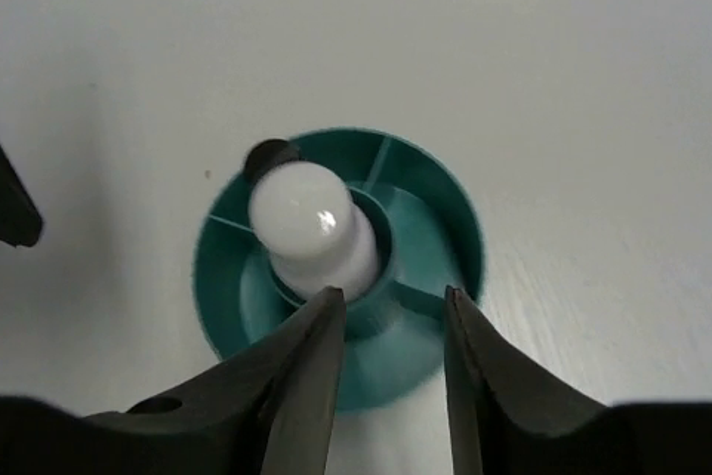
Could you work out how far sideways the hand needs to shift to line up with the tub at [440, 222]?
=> Close to 0.019 m to the right.
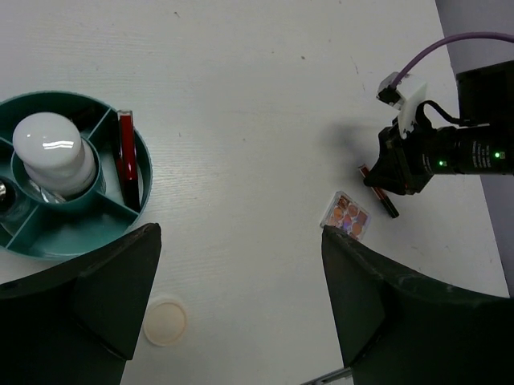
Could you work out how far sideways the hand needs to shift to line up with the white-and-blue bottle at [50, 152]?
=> Close to 0.114 m to the left.
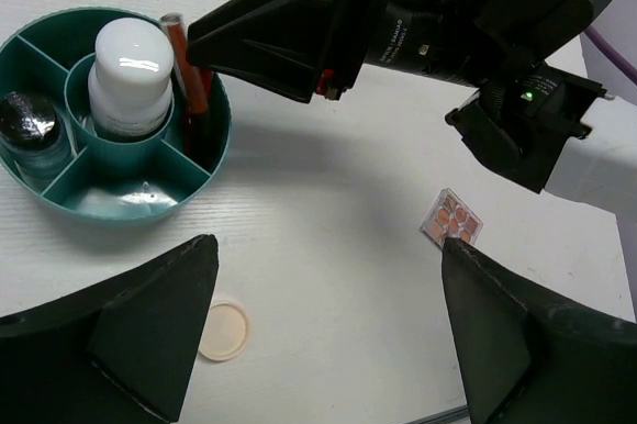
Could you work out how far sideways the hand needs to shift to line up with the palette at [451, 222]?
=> Close to 0.137 m to the right.
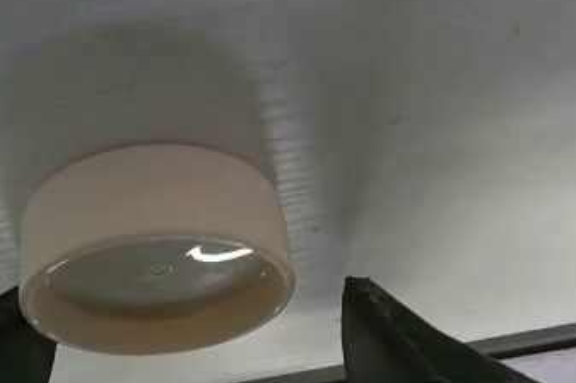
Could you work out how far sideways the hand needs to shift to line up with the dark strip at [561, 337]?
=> Close to 0.115 m to the right.
